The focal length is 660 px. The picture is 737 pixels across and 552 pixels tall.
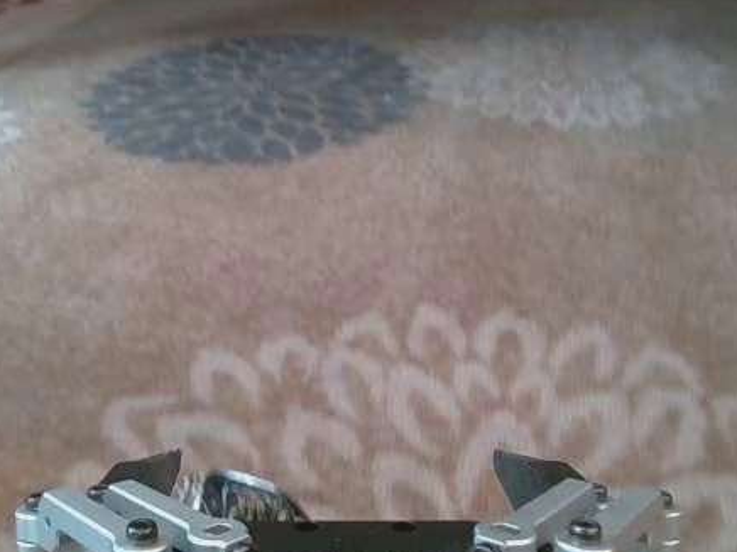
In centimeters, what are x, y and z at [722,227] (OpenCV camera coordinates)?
(25.8, -3.5, 51.1)

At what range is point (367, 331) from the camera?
1.355ft

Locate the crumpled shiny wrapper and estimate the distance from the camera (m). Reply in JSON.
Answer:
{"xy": [234, 492], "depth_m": 0.258}

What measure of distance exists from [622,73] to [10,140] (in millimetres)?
655

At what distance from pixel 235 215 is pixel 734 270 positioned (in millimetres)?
358

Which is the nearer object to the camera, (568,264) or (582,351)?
(582,351)

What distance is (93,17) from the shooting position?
995 mm

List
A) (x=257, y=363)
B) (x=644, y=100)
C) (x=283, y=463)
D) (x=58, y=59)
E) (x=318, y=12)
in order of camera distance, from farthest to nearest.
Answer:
1. (x=318, y=12)
2. (x=58, y=59)
3. (x=644, y=100)
4. (x=257, y=363)
5. (x=283, y=463)

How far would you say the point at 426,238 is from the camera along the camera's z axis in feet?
1.635

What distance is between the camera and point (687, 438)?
349 mm

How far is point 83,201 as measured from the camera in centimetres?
54.4

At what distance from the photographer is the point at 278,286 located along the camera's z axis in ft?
1.477

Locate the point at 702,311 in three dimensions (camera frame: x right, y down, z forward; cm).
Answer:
(20.8, 2.3, 43.3)

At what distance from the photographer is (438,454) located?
0.337m

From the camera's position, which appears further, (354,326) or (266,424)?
(354,326)

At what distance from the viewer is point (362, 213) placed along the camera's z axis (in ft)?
1.732

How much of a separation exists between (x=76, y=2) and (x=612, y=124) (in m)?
0.877

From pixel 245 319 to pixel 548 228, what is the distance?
0.779ft
